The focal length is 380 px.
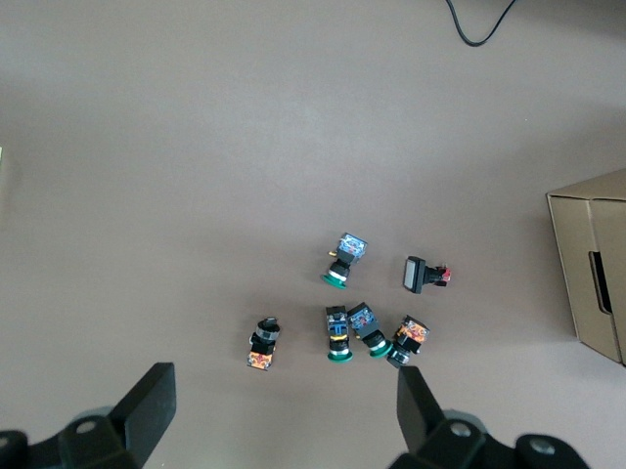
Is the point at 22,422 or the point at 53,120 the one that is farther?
the point at 22,422

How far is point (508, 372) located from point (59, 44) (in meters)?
0.836

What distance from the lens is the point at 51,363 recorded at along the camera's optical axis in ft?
1.951

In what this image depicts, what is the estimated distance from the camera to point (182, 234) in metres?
0.569

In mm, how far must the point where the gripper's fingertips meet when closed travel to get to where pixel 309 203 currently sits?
415

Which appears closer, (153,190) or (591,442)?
(153,190)

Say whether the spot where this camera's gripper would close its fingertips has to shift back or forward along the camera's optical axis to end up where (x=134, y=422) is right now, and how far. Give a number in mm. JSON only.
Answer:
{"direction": "back", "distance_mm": 48}

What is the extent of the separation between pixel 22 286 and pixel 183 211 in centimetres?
28.0

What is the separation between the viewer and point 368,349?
59.6 centimetres

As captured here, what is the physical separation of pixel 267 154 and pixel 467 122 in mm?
296

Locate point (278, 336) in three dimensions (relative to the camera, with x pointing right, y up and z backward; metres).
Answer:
(-0.058, -0.157, -0.592)

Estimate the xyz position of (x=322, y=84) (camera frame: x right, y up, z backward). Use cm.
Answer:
(1.0, 21.8, -54.2)

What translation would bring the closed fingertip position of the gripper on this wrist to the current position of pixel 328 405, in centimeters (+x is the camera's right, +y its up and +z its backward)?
(3.1, -21.5, -44.6)

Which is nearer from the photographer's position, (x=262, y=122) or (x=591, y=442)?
(x=262, y=122)

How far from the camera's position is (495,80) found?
54.3cm

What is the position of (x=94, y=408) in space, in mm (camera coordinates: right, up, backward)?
(-357, -279, -605)

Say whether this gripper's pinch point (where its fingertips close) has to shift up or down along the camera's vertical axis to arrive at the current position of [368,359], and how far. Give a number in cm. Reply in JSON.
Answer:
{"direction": "down", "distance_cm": 13.6}

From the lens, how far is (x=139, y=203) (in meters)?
0.562

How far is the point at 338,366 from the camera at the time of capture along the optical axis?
60.0 cm

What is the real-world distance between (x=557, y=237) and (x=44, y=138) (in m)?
0.777

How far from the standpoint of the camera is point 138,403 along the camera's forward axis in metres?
0.119

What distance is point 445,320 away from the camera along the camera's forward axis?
1.941 ft

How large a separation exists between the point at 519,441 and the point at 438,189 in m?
0.497

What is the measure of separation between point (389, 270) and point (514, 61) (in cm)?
35.3

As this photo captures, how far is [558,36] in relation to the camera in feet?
1.758
